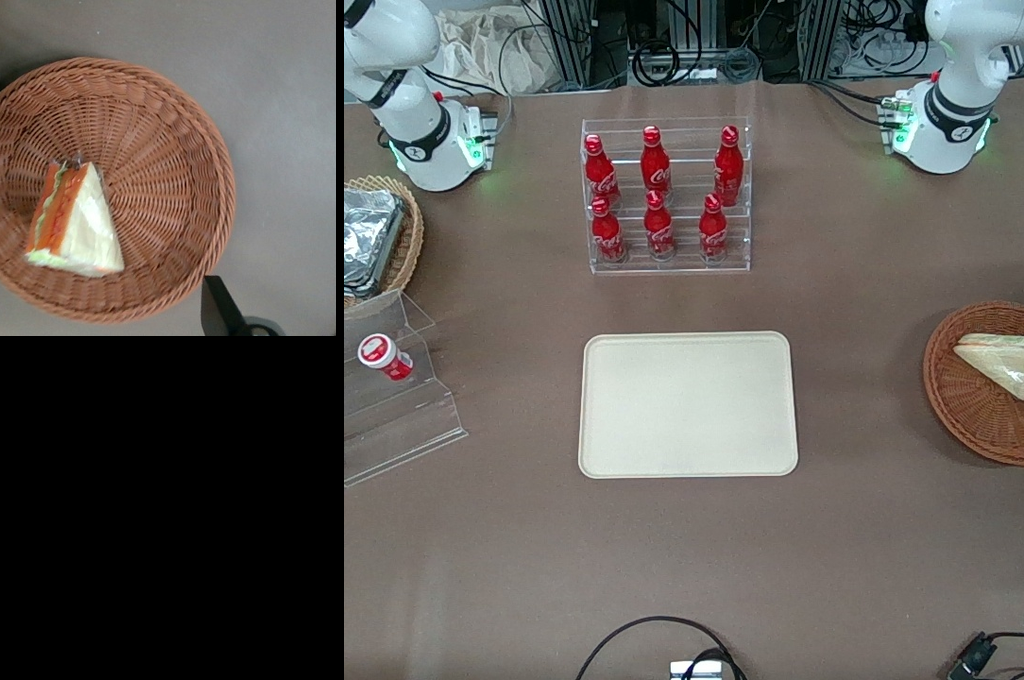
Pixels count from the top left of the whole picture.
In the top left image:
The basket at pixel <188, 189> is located 26 cm from the end effector's fingertips.
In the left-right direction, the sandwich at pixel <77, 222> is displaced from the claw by 3 cm to the left.
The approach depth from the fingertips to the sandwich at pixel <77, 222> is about 17 cm.
